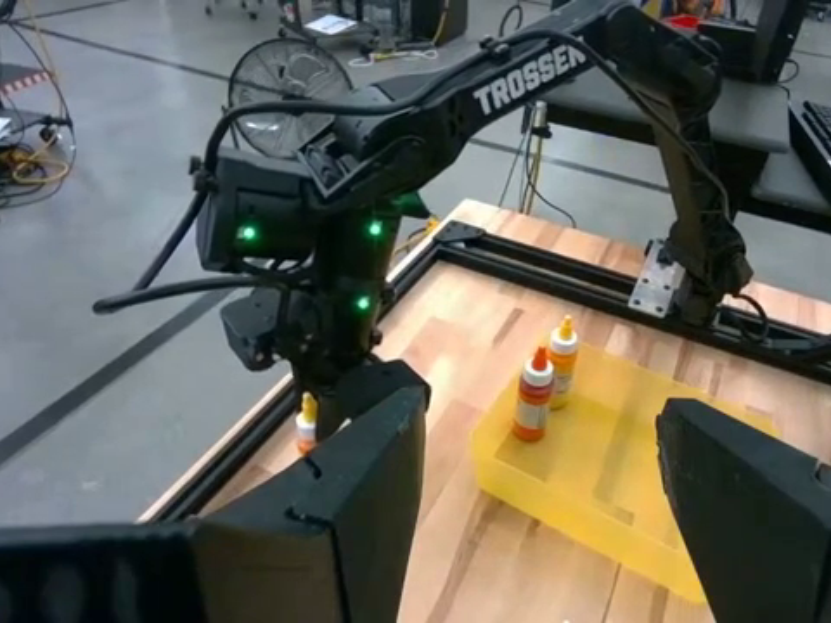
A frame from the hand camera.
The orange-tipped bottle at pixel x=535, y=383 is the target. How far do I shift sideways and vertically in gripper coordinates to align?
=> right 2.5 cm and down 18.5 cm
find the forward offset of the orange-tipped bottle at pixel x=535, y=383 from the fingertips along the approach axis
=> around 38.2 cm
